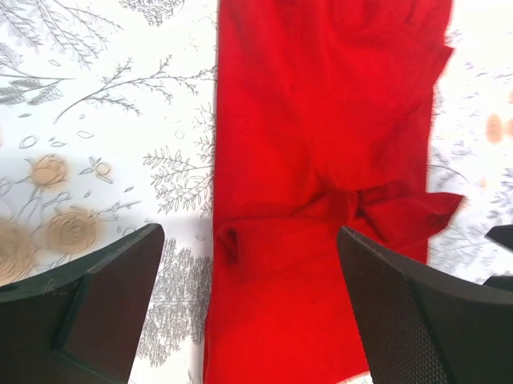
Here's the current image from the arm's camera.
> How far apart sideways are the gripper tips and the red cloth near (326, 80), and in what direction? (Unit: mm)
63 to the right
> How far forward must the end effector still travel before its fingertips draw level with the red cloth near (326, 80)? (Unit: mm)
156
